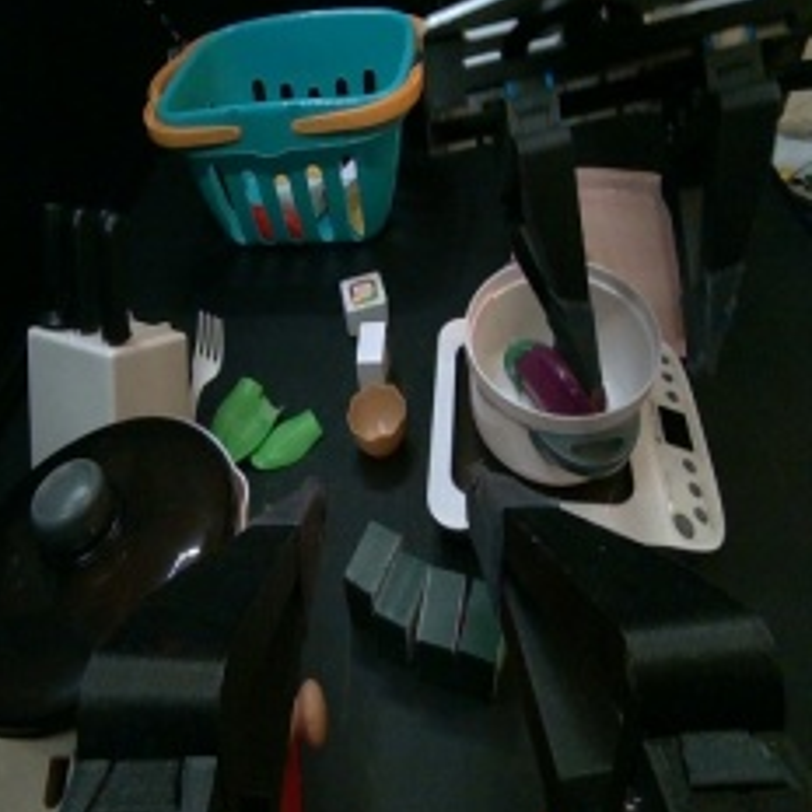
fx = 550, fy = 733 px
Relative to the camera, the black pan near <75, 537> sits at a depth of 18.8 centimeters.
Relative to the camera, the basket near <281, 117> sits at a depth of 46.4 centimeters.
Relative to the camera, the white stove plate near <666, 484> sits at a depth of 32.9 centimeters.
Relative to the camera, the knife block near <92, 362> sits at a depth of 30.3 centimeters.
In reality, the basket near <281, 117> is 22.6 centimeters wide.
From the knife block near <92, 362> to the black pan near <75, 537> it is 13.7 centimeters.
